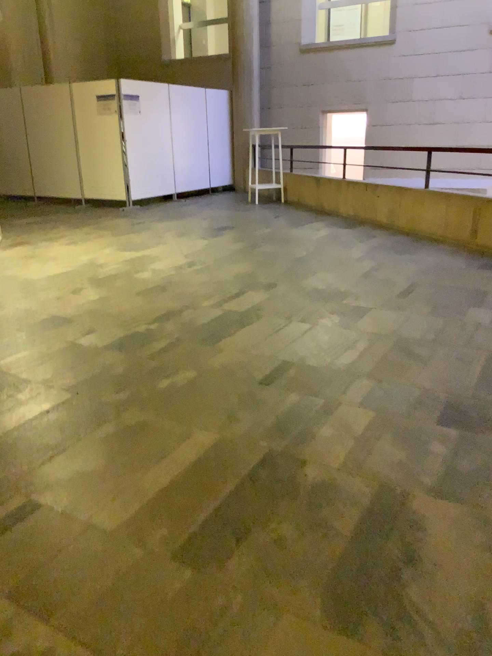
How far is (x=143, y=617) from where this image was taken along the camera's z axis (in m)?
1.27

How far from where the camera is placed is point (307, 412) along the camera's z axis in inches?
87.0

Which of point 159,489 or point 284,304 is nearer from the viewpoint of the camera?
point 159,489

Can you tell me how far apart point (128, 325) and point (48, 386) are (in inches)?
32.5

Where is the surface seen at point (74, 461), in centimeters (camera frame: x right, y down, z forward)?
(-59, 49, 190)

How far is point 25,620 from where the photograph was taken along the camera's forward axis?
127cm

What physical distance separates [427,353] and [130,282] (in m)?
2.31

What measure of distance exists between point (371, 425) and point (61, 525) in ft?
3.80

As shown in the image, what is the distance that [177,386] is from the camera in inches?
96.2

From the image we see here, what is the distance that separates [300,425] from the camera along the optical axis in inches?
83.1

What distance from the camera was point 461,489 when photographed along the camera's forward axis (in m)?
1.71

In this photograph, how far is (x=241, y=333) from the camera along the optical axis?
307 centimetres

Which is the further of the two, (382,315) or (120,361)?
(382,315)

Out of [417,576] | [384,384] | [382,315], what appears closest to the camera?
[417,576]

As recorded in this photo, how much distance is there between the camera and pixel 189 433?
2072mm

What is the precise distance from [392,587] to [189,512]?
0.61m

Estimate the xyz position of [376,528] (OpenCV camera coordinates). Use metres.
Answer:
(0.38, 0.59, 1.55)

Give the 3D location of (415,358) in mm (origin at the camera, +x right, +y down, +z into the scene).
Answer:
(844, 188, 2699)

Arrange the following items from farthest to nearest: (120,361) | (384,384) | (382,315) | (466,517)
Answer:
(382,315), (120,361), (384,384), (466,517)

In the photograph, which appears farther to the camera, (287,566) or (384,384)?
(384,384)

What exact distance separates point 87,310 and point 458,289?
2.57 m

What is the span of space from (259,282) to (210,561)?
2.84 m

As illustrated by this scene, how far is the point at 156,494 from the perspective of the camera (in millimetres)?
1719
